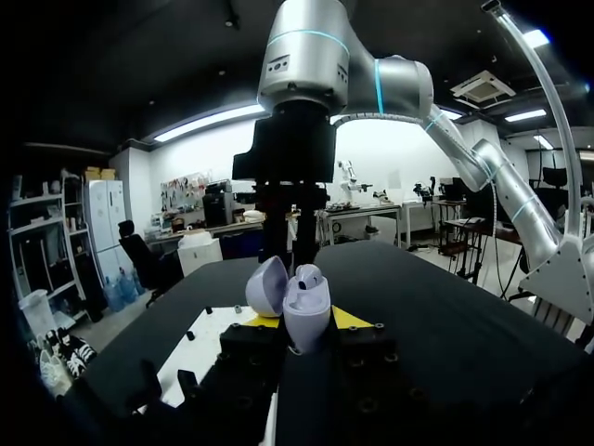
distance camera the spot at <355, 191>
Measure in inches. Approximately 108.6in.
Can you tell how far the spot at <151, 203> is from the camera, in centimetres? 285.5cm from the camera.
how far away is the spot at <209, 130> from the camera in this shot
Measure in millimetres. It's 2803mm away.
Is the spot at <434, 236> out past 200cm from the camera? yes
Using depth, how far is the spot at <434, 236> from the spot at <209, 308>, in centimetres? It comes to 379.4cm.
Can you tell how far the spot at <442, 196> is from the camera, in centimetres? Maybe 238.9cm.
